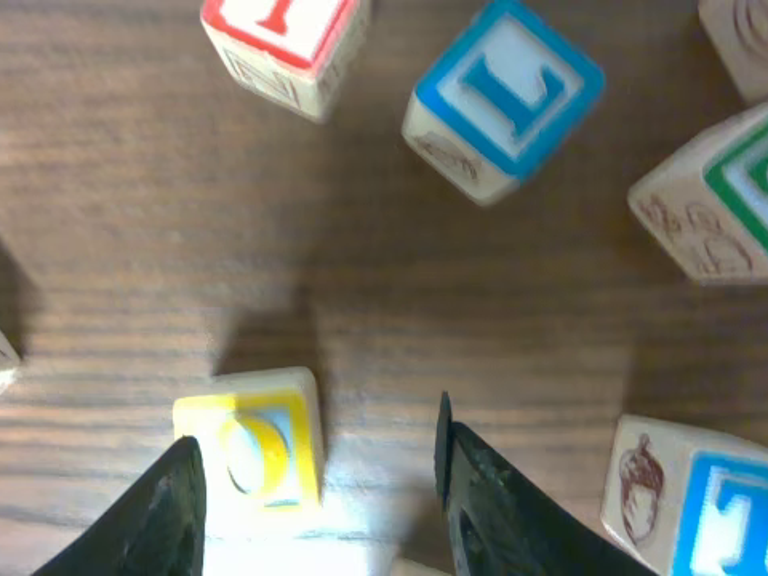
> In the wrist cam view, is the block near (509, 90) up or down from where the gripper points, and by how much?
A) 63 millimeters down B) 63 millimeters up
B
> The cube near (288, 42): still ahead of the fingertips after they advance 43 millimeters in the direction they face?
A) Yes B) No
A
> Find the left/right offset of the block near (509, 90) relative to the tips of the gripper.
A) 42 millimeters left B) 42 millimeters right
B
